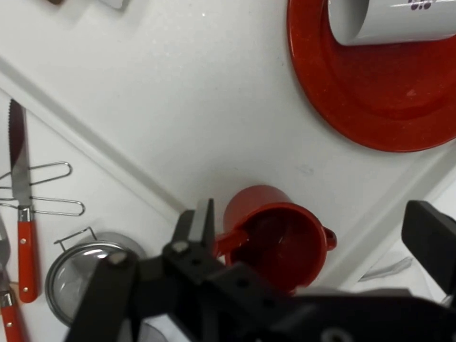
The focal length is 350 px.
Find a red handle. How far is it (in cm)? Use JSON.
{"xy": [26, 232], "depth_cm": 33.4}
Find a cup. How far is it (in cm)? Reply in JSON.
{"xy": [368, 22], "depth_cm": 27.4}
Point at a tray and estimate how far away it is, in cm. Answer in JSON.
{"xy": [157, 80], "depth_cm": 33.1}
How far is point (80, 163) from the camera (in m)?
0.337
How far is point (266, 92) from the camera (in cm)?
34.7
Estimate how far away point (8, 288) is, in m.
0.349
